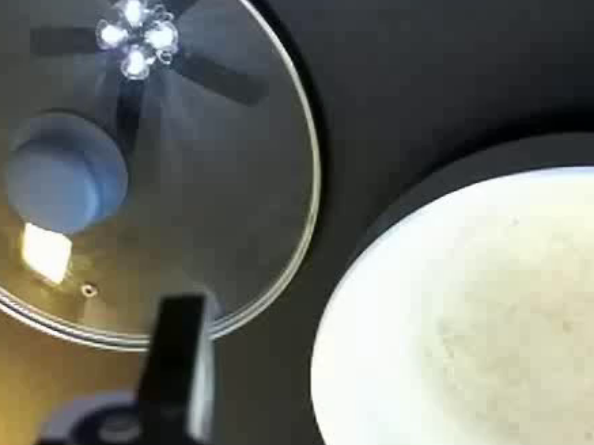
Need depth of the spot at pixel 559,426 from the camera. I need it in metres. The camera is 0.553 metres from the spot at pixel 559,426.
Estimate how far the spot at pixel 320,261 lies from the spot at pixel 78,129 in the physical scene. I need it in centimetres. Roughly 14.7 centimetres.
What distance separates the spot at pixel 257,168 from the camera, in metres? I'd say 0.527 metres.
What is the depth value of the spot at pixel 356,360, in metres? It's roughly 0.521 metres from the lens.
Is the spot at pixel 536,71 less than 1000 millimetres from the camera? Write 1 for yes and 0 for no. 1
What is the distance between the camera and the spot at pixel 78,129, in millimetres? Estimated at 521 millimetres.
